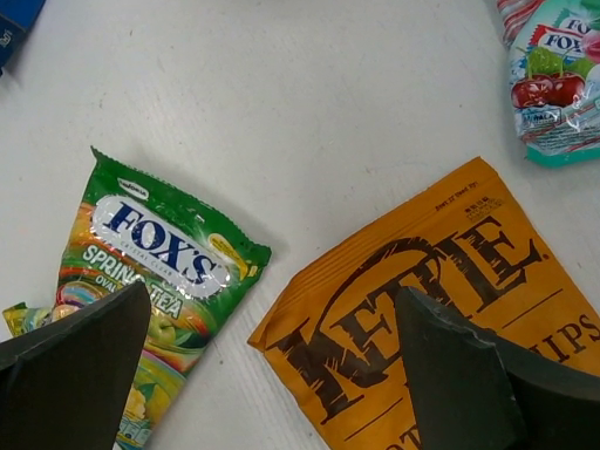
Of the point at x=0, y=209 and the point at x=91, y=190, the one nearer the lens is the point at x=91, y=190.
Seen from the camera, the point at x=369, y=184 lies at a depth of 11 in.
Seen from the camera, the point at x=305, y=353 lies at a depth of 9 in.
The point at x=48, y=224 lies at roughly 13 in from the camera.
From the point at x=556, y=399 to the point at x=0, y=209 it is 16 in.
